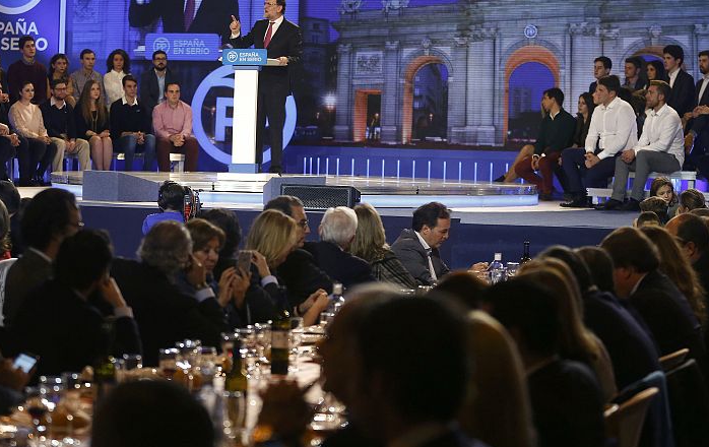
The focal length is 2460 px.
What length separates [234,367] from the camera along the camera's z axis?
6.59 m

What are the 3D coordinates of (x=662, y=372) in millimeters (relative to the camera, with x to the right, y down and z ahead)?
(795, 384, 6356)

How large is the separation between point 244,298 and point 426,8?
831 inches

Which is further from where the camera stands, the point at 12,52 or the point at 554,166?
the point at 12,52

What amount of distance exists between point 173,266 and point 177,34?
22.5 m

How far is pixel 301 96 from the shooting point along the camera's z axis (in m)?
30.6

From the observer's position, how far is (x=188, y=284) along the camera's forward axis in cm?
849

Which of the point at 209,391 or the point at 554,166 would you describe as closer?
the point at 209,391

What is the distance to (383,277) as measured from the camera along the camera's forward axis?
37.7 feet

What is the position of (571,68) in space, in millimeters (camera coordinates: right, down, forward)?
(2584, -1846, 29333)

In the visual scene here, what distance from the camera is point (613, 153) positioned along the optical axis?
71.0ft

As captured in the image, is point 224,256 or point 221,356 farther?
point 224,256

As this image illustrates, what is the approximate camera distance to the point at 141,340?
318 inches

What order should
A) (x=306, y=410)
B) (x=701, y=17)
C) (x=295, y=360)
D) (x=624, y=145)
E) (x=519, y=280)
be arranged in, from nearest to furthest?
(x=306, y=410) < (x=519, y=280) < (x=295, y=360) < (x=624, y=145) < (x=701, y=17)

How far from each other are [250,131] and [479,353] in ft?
54.0

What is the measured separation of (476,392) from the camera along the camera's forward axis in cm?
422

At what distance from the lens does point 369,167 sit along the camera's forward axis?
30.3 metres

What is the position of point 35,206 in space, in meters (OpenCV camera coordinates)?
(-1.01, -0.05, 7.76)

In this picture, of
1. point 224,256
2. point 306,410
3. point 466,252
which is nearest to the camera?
point 306,410

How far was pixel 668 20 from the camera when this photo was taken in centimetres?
2885

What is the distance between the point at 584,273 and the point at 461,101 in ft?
75.8

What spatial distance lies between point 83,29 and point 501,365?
88.3 ft

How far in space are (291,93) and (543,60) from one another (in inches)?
125
